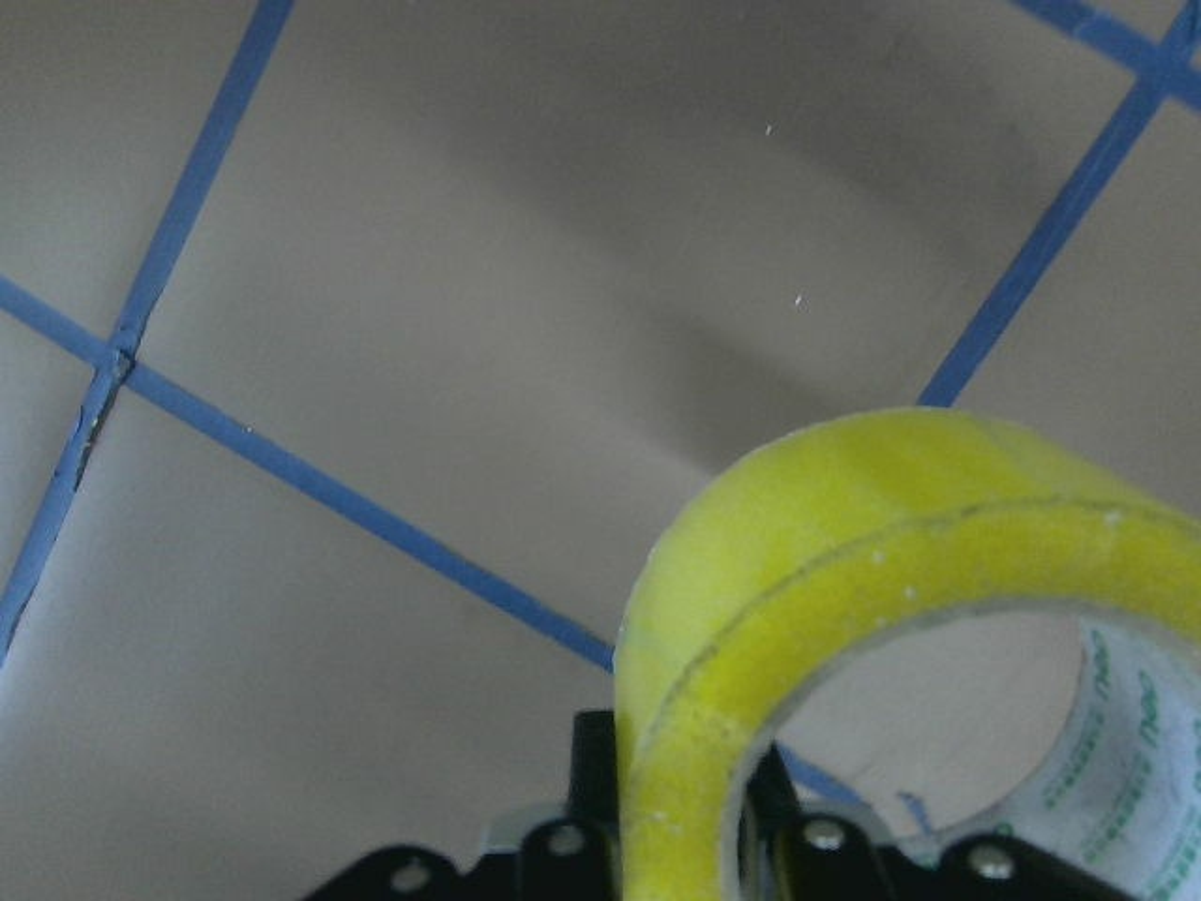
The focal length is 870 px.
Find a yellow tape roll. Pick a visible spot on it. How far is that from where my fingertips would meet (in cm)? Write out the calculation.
Where the fingertips would meet: at (668, 764), depth ≈ 16.0 cm
Yellow tape roll: at (856, 526), depth ≈ 12.6 cm
Ahead = object depth − fingertip depth = 12.6 − 16.0 = -3.4 cm
Right of the fingertips ≈ 2.5 cm
Down from the fingertips ≈ -4.7 cm
Total distance = √(ahead² + right² + down²) = √((-3.4)² + 2.5² + (-4.7)²) = 6.3 cm
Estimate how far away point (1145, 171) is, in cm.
25.6
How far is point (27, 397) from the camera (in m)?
0.303
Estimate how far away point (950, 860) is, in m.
0.106
